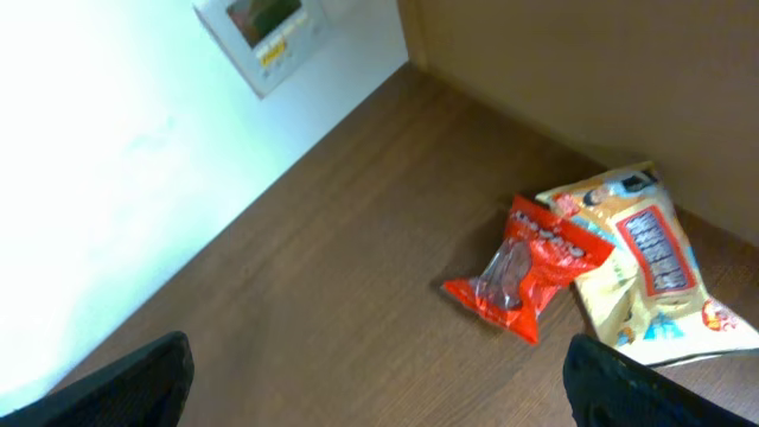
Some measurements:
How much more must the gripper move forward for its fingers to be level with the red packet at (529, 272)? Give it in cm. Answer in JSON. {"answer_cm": 25.2}
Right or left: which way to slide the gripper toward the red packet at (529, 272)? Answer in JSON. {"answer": "right"}
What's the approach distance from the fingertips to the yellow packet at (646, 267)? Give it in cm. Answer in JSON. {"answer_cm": 24.5}
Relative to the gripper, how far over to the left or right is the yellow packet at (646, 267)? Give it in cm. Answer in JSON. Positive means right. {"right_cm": 26.1}
